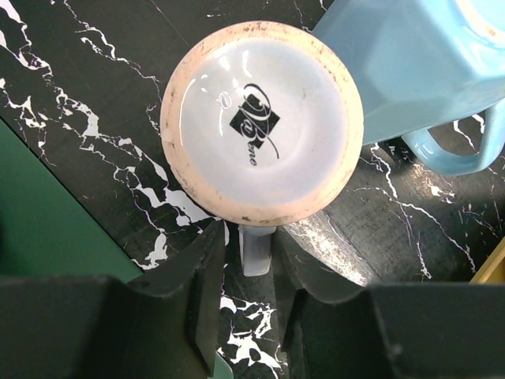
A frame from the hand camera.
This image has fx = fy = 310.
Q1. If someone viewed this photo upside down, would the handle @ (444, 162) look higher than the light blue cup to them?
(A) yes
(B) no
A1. A

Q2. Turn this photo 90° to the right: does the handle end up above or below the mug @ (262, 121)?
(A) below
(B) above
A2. A

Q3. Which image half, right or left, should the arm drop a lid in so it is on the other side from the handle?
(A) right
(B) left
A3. B

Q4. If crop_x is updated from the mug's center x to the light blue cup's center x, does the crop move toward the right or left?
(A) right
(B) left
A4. A

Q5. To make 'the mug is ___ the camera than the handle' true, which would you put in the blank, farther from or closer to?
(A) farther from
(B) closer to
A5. B

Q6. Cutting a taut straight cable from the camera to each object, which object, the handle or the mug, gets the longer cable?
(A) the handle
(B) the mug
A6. A

